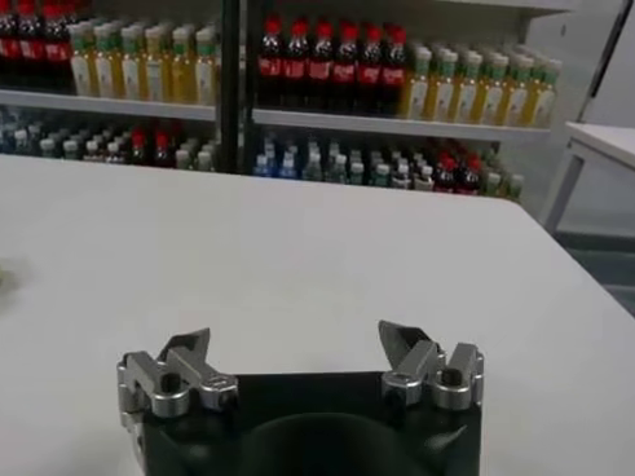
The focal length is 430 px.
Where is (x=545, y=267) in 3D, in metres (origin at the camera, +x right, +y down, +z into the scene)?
(0.243, 0.031, 0.474)

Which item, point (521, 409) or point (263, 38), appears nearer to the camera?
point (521, 409)

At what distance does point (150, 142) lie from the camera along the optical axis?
4.314 ft

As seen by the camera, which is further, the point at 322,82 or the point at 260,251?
the point at 322,82

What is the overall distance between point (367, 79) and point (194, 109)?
505 millimetres

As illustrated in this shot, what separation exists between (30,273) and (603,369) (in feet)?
1.590

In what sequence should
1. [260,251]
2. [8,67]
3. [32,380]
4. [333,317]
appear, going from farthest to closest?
[8,67], [260,251], [333,317], [32,380]

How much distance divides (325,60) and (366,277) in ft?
3.159

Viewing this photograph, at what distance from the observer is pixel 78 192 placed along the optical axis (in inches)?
19.91

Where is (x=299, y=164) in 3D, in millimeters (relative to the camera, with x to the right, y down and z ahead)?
(-60, -233, 1373)

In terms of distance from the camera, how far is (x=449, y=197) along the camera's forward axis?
0.613 m

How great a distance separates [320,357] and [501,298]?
0.199 m

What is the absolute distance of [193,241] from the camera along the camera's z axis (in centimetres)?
43.9

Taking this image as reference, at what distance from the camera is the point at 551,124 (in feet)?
4.295

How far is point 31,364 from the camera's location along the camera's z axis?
10.90 inches

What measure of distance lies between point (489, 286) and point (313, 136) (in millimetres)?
1144

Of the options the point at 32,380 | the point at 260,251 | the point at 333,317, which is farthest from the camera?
the point at 260,251

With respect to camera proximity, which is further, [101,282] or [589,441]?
[101,282]

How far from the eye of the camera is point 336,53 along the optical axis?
3.990 feet

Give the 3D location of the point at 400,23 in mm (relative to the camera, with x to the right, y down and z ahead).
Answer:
(275, -717, 1462)

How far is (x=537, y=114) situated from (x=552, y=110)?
49mm

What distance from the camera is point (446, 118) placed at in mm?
1297

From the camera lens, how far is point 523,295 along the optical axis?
42.2 centimetres
